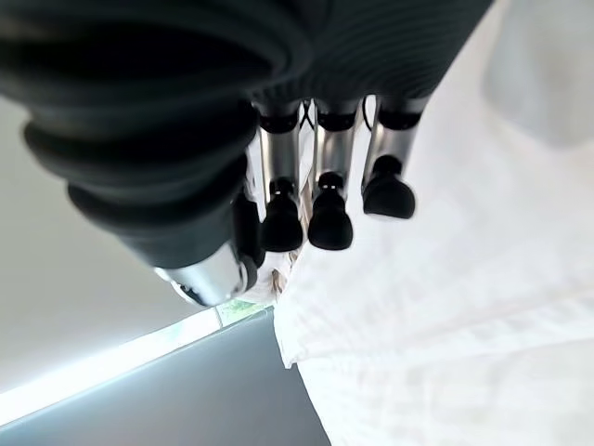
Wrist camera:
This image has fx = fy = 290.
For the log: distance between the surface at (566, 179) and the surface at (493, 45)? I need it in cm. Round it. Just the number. 10
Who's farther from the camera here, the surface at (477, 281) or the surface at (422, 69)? surface at (477, 281)
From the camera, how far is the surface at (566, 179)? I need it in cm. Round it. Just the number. 17
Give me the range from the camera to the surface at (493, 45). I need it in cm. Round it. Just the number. 19
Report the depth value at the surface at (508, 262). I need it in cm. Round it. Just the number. 22
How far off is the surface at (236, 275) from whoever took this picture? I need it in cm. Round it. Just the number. 13
